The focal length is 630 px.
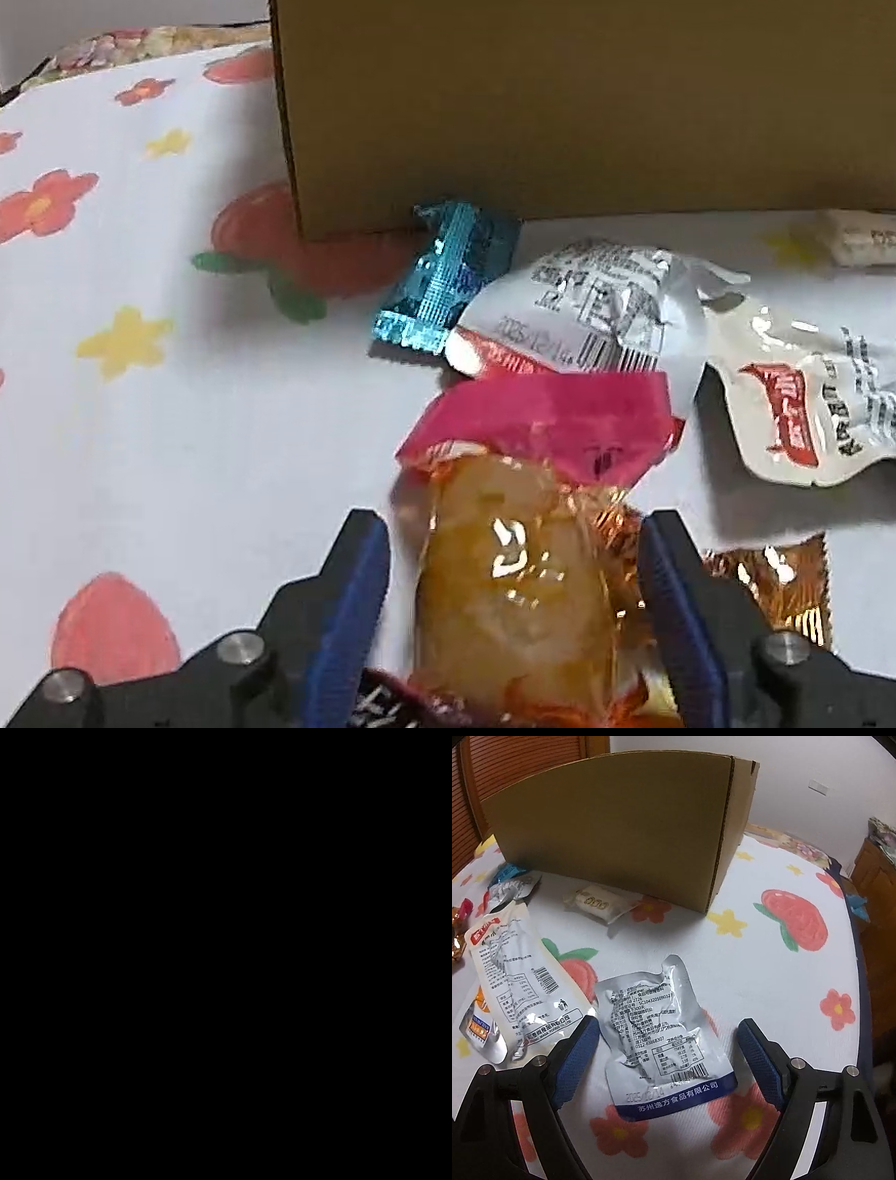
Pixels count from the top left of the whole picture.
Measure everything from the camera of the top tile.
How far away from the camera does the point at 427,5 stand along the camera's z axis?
0.149 m

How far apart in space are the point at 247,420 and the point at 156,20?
6.886 ft

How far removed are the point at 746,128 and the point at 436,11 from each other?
0.392ft

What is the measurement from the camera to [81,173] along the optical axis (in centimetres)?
24.5

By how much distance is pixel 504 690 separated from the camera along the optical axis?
0.089 metres

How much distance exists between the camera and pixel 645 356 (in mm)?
159

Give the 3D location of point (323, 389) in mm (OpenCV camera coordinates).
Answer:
(-34, 7, 168)

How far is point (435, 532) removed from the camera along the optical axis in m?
0.110

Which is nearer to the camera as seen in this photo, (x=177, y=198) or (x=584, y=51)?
(x=584, y=51)

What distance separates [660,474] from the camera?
0.151 metres

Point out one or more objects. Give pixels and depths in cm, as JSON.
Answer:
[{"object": "pink snack", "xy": [521, 577], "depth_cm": 10.0}, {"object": "box", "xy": [625, 73], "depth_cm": 17.4}, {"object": "bed", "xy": [132, 464], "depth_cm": 15.0}]

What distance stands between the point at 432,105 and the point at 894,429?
0.166 metres

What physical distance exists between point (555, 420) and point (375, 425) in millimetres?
52

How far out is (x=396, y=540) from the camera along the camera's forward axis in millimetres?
140

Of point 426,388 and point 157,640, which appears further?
point 426,388

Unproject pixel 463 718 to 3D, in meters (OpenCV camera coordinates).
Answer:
(0.001, 0.057, 0.091)

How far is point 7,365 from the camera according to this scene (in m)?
0.171
